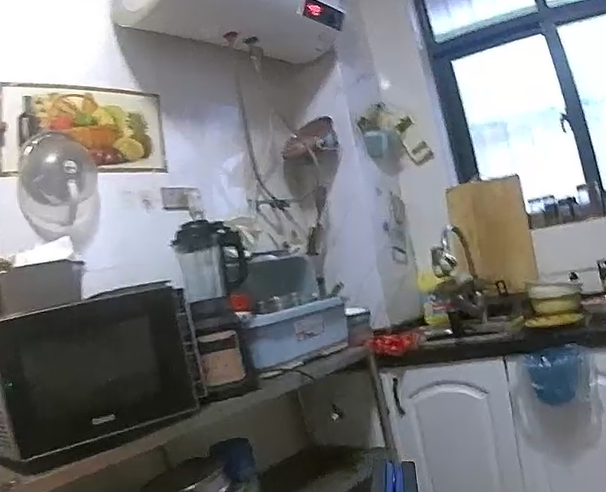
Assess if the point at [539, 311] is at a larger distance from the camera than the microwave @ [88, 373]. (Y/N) Y
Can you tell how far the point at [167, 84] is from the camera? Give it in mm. 1659 mm
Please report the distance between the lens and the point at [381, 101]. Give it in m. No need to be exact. 2.16 m
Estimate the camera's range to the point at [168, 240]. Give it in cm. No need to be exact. 155 cm
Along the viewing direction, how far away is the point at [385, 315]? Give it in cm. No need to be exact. 186 cm
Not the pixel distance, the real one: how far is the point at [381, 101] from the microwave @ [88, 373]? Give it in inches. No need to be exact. 68 in
